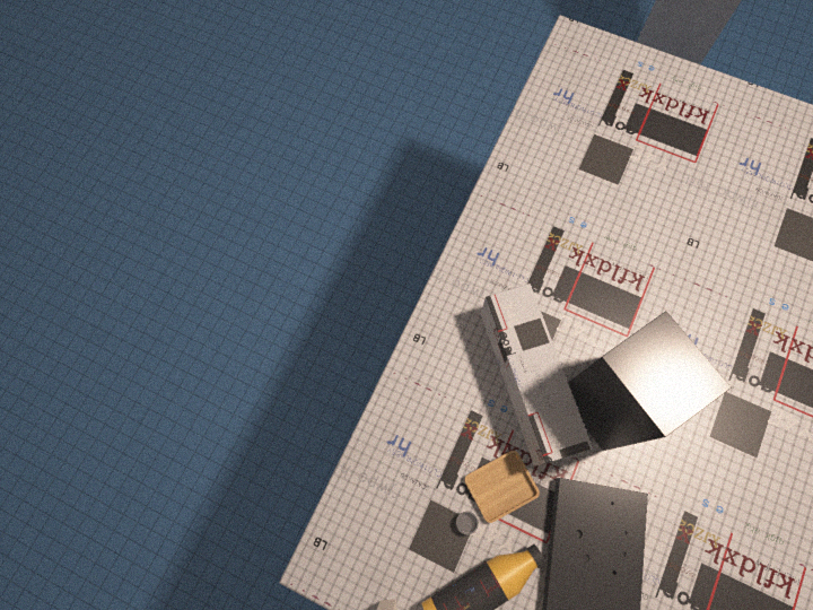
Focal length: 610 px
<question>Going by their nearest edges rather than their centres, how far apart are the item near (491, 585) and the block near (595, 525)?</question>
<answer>0.6 cm</answer>
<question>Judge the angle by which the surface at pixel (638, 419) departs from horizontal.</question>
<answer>90 degrees</answer>
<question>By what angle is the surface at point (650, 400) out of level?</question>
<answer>0 degrees</answer>
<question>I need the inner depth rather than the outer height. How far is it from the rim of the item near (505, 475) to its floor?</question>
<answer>1.1 cm</answer>
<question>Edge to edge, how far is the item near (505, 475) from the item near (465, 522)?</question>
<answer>0.9 cm</answer>
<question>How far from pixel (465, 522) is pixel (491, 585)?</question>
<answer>9.8 cm</answer>
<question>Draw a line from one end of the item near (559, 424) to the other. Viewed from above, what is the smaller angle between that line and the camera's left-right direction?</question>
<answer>73 degrees</answer>
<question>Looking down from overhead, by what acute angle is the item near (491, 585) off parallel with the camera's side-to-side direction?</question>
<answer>30 degrees</answer>
